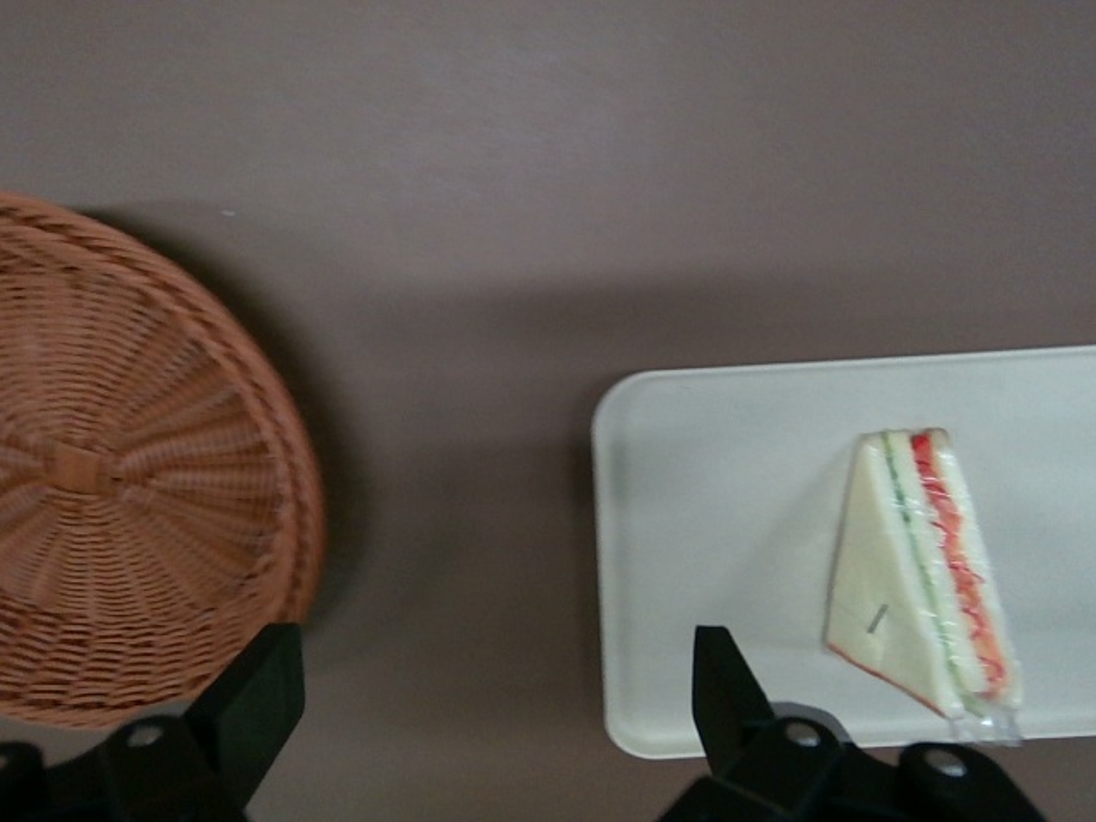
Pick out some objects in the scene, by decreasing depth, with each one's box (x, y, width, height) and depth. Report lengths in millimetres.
1. white tray: [594, 348, 502, 411], 387 mm
2. brown wicker basket: [0, 194, 324, 534], 377 mm
3. wrapped sandwich: [825, 428, 197, 314], 330 mm

